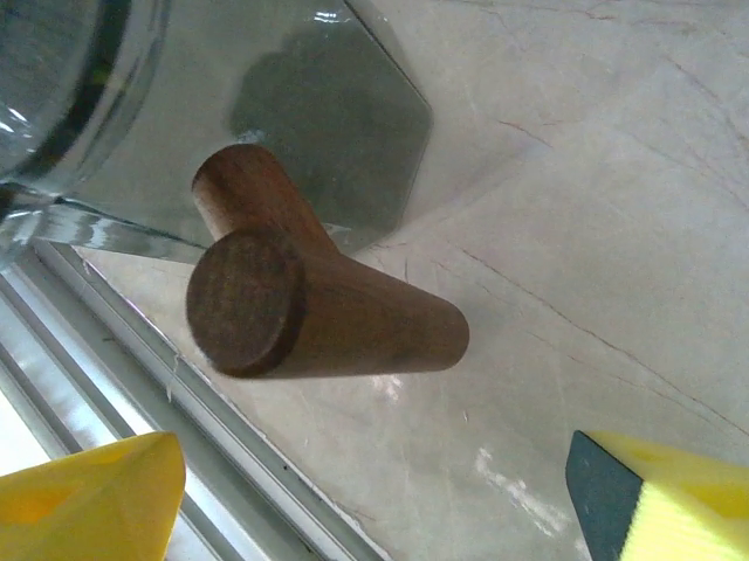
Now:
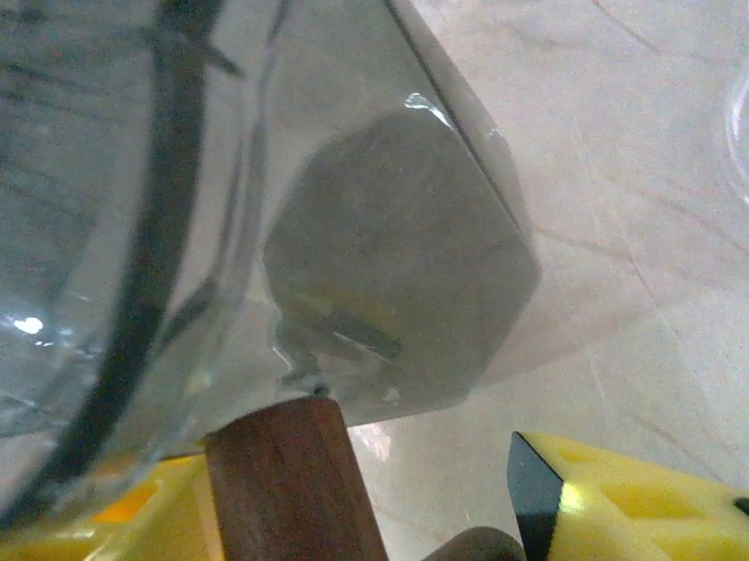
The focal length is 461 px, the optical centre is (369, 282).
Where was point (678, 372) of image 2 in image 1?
[522, 77]
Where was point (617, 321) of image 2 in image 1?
[482, 52]
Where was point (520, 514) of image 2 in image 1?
on the gripper
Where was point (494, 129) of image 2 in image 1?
out of view
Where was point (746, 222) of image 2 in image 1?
out of view
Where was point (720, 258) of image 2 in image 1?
out of view
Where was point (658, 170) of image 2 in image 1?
out of view
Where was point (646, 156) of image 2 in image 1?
out of view
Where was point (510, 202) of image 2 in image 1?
out of view
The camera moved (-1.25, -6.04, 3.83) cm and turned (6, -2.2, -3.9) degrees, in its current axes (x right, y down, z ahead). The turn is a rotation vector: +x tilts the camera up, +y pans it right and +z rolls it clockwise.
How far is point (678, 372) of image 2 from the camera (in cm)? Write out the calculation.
Match in image 1: (522, 77)
Lens distortion: small
Corrected for the turn = (522, 77) rotated by (-6, 2.2, 3.9) degrees = (547, 141)
Disparity in y = 141 - 372 = -231 px
Pixels from centre = 141 - 282 = -141 px
Depth = (focal length * move down - pixels from centre * move ahead) / disparity = (461 * (-6.04) - (-141) * 3.83) / (-231) = (-2784.44 - (-540.03)) / (-231) = -2244.41 / (-231) = 9.7 cm
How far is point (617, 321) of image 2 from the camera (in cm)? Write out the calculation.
Match in image 1: (482, 52)
Lens distortion: small
Corrected for the turn = (482, 52) rotated by (-6, 2.2, 3.9) degrees = (509, 116)
Disparity in y = 116 - 321 = -205 px
Pixels from centre = 116 - 282 = -166 px
Depth = (focal length * move down - pixels from centre * move ahead) / disparity = (461 * (-6.04) - (-166) * 3.83) / (-205) = (-2784.44 - (-635.78)) / (-205) = -2148.66 / (-205) = 10.5 cm
